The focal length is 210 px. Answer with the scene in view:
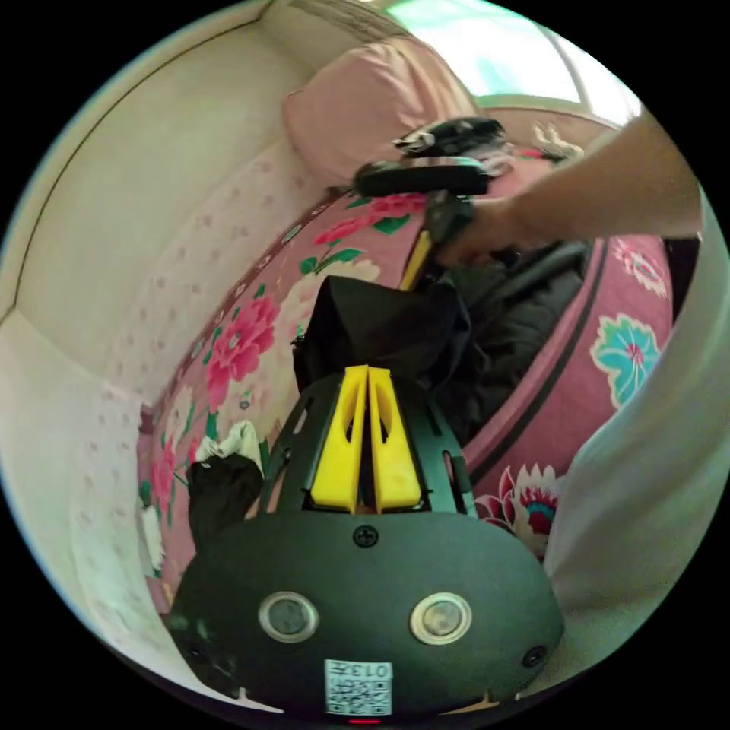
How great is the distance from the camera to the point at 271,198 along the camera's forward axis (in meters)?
1.185

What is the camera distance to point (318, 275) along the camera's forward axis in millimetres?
734

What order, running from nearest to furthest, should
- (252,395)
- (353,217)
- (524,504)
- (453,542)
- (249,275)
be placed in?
(453,542) < (524,504) < (252,395) < (353,217) < (249,275)

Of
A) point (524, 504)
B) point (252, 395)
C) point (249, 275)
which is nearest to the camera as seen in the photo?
point (524, 504)

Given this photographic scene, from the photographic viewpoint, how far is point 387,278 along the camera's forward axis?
53.3cm

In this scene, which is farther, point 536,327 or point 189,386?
point 189,386

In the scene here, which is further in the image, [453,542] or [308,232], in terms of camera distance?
[308,232]

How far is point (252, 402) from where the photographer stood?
0.590 m

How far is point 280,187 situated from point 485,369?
182.9cm

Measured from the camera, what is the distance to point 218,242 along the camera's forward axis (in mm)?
1161

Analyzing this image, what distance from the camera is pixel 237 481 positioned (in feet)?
1.405

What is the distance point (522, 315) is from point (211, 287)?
183.5cm

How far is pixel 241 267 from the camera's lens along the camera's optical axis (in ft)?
4.416

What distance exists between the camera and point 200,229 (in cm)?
102.9

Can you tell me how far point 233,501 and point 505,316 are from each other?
2.247 ft

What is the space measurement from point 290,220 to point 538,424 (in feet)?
6.073

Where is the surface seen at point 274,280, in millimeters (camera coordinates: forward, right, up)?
(967, -470, 453)

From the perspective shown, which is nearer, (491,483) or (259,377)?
(491,483)

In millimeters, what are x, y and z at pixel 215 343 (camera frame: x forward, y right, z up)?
(1066, -896, 163)

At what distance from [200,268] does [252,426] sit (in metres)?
1.442

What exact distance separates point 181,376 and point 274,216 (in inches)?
55.11

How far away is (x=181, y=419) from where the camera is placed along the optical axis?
932 millimetres

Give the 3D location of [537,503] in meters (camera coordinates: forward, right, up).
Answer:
(0.195, 0.224, -0.175)
